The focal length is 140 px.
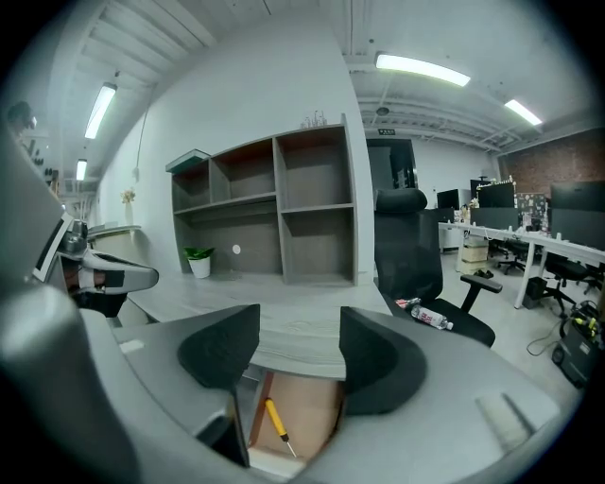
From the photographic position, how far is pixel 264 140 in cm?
45.7

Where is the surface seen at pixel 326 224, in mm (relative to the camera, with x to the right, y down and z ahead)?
(103, -54, 585)

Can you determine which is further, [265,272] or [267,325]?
[265,272]

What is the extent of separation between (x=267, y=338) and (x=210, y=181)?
0.616m

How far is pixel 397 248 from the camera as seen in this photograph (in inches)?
29.36

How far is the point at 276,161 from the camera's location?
46.1cm

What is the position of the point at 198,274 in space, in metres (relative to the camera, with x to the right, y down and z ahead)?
(-0.497, 0.180, 0.594)

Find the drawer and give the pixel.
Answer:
[307,402]

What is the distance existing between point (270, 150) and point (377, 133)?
8.912 ft

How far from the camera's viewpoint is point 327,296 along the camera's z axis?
16.63 inches

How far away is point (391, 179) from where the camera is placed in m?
2.917

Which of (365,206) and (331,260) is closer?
(365,206)

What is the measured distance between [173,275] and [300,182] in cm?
82.8

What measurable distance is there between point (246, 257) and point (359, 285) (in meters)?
0.533

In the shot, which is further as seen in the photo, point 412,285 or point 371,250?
point 412,285

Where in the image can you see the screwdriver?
[276, 423]

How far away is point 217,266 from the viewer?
0.734m

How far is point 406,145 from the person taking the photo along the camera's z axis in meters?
2.386

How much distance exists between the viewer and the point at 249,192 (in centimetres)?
63.0
